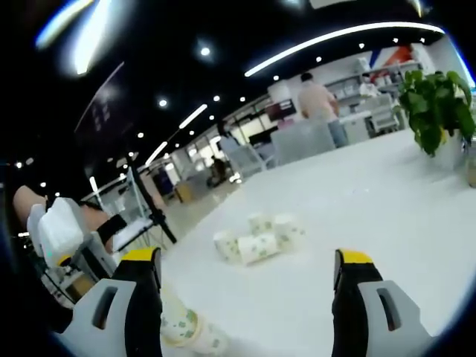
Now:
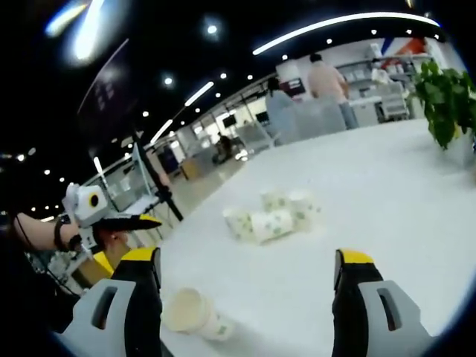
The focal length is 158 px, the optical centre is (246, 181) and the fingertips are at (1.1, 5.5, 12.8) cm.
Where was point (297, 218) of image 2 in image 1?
[282, 240]
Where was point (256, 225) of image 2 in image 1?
[243, 248]
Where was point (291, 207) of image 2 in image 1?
[276, 230]
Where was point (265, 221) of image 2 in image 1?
[251, 244]
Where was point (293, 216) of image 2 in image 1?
[277, 239]
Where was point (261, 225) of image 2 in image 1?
[247, 248]
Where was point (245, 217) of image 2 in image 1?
[232, 241]
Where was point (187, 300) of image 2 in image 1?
[180, 314]
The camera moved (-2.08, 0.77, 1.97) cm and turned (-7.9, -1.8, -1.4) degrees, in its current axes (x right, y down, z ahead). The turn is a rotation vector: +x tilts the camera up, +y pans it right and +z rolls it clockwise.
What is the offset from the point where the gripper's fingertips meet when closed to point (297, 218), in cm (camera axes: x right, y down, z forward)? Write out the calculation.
Same point in image 1: (282, 240)
Lens distortion: too large to triangulate
Depth ≈ 31.1 cm
Right of the camera ≈ 10.7 cm
Down from the camera ≈ 7.7 cm
From the fingertips = (right, down, depth) − fingertips = (10.7, 7.7, 31.1) − (1.1, 5.5, 12.8) = (9.6, 2.2, 18.3) cm
Between the fingers? no
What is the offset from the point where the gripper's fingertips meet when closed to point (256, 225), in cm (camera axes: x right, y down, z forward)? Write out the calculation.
Same point in image 1: (243, 248)
Lens distortion: small
With the camera's turn undone = (243, 248) rotated by (7.9, 1.8, 1.4) degrees = (247, 224)
Disparity in x = 247 − 256 = -9 px, too small to triangulate
Depth ≈ 31.9 cm
Right of the camera ≈ 2.2 cm
Down from the camera ≈ 9.2 cm
From the fingertips = (right, down, depth) − fingertips = (2.2, 9.2, 31.9) − (1.1, 5.5, 12.8) = (1.1, 3.7, 19.1) cm
Between the fingers? no
